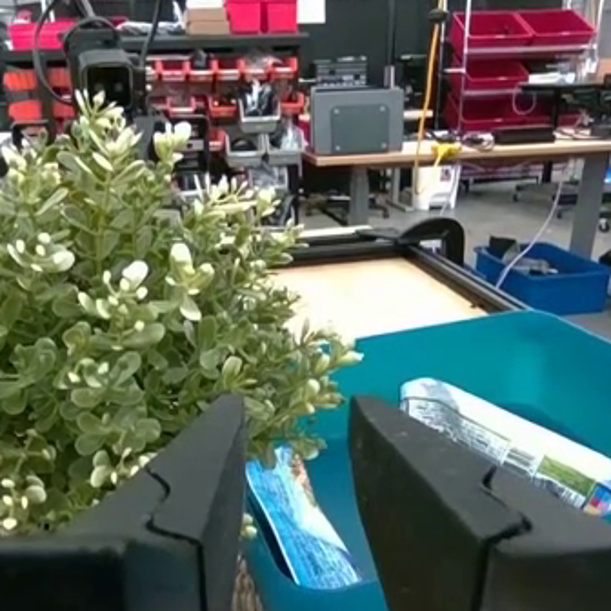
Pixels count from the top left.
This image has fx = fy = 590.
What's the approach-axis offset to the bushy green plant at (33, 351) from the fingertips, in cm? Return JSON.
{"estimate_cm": 4.9}
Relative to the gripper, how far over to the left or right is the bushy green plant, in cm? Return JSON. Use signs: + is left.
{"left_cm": 6.7}
